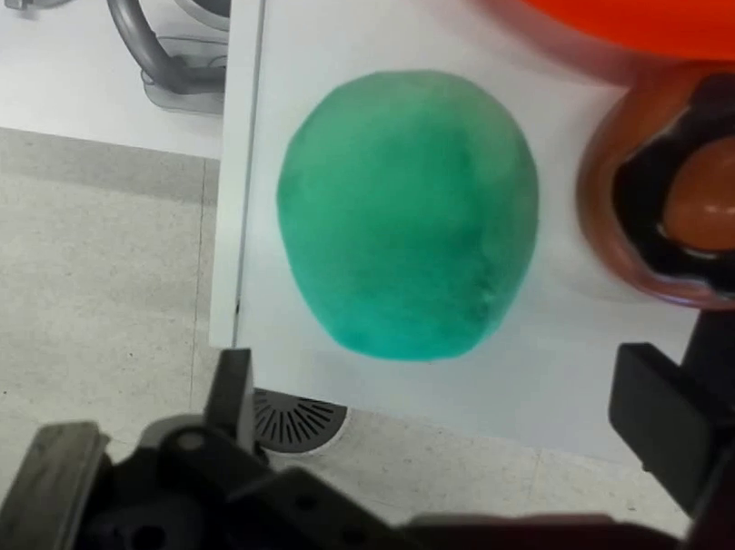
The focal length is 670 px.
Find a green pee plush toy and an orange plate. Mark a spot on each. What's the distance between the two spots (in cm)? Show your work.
Green pee plush toy: at (408, 189), depth ≈ 14.0 cm
Orange plate: at (678, 14), depth ≈ 15.2 cm
Gap in the image plane ≈ 7.5 cm
Depth gap = 15.2 − 14.0 = 1.2 cm
Distance = √(gap in the image plane² + depth gap²) = √(7.5² + 1.2²) = 7.6 cm
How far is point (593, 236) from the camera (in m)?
0.174
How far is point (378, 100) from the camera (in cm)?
14.4
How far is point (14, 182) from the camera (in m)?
1.138
